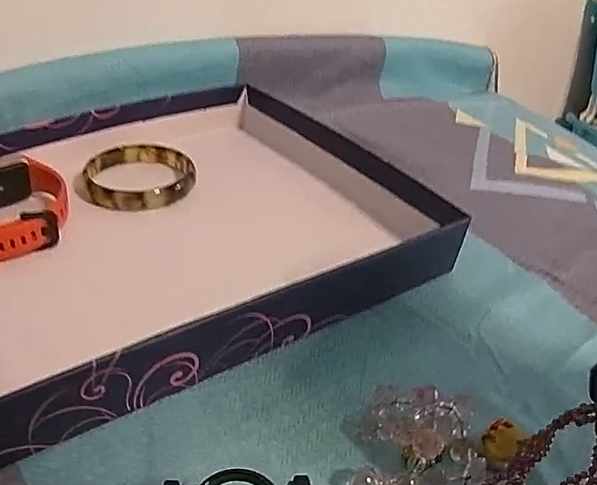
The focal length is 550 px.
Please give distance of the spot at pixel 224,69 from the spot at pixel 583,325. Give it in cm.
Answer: Looks like 31.8 centimetres.
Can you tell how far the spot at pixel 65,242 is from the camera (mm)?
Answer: The spot at pixel 65,242 sits about 240 millimetres away.
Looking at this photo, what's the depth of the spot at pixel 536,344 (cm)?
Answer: Roughly 23.1 centimetres from the viewpoint.
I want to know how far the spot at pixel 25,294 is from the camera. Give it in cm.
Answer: That's 20.7 centimetres.
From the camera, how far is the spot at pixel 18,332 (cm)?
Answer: Maybe 18.9 centimetres.
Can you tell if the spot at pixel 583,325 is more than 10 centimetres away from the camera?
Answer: Yes.
